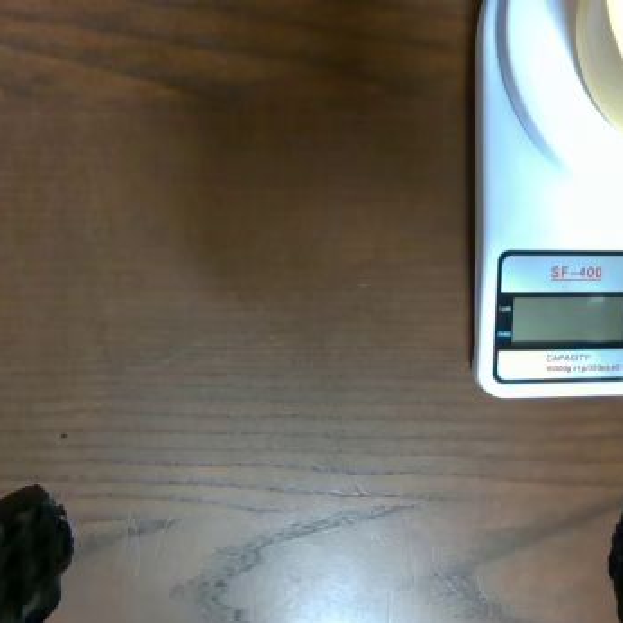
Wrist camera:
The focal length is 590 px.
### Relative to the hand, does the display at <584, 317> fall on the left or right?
right

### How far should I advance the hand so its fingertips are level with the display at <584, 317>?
15.1 cm

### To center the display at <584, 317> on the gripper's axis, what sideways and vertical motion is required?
10.0 cm to the right, then 3.3 cm down

